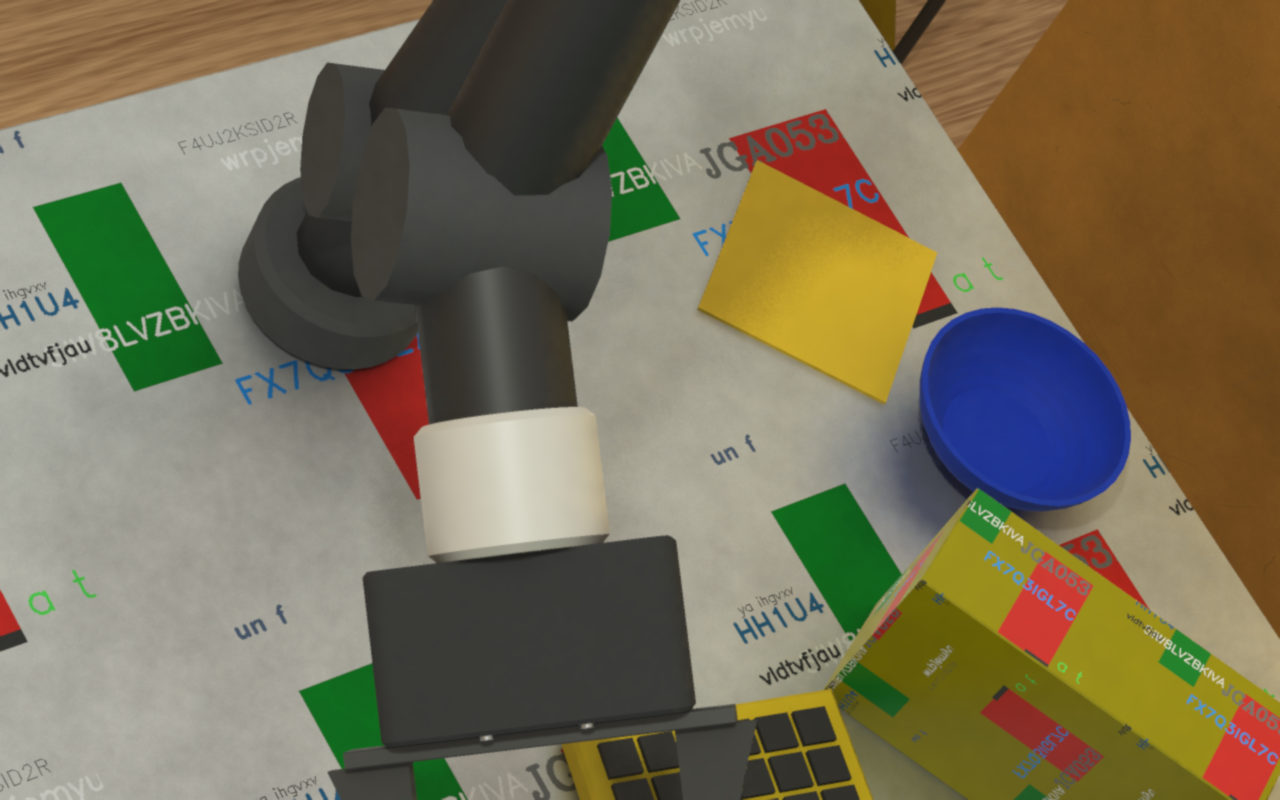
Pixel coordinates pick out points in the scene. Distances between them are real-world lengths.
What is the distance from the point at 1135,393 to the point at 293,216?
31.29 inches

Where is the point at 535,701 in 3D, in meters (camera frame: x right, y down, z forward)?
(-0.035, 0.100, 1.149)

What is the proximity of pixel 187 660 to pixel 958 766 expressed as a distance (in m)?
0.34

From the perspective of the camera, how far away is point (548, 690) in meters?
1.15

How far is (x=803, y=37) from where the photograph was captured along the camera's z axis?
173.4 centimetres

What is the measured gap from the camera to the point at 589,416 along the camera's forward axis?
3.819 feet

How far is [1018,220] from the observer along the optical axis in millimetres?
2204

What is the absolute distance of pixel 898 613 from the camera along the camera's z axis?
146.5cm

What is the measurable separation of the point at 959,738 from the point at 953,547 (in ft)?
0.31

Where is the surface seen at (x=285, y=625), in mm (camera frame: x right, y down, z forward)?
(-149, 95, 1450)

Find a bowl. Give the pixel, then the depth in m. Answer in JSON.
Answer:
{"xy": [1023, 410], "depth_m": 1.652}

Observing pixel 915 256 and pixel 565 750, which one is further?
pixel 915 256

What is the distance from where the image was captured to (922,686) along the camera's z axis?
149.0 cm

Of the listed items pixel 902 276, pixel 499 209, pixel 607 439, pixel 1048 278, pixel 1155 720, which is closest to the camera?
pixel 499 209

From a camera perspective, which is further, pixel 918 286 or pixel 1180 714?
pixel 918 286

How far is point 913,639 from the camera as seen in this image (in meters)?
1.47

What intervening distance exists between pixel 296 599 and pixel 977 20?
176.8cm

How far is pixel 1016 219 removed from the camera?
220.5 cm
